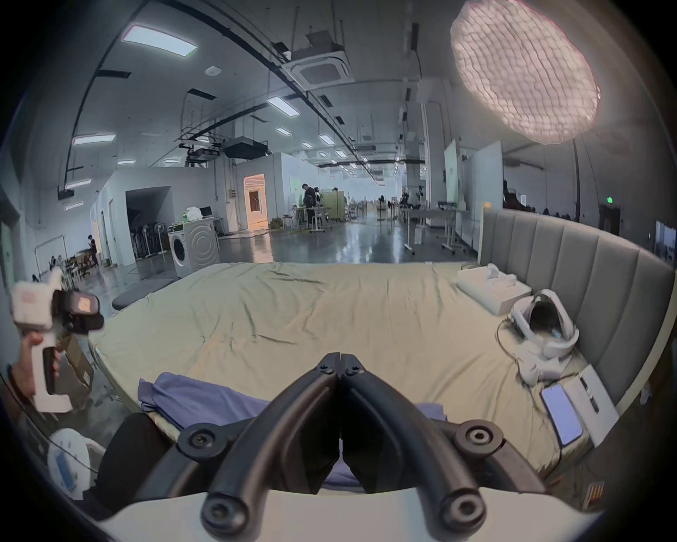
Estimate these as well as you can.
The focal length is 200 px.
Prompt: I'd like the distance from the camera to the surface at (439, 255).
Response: 9.6 ft

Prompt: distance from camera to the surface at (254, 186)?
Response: 22.8 ft

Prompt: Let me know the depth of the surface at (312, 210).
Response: 21.0 ft

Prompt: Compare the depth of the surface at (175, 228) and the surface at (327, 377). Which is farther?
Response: the surface at (175, 228)

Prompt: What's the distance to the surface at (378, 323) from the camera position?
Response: 2.0 ft

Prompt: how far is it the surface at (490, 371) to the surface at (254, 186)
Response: 27.4 ft

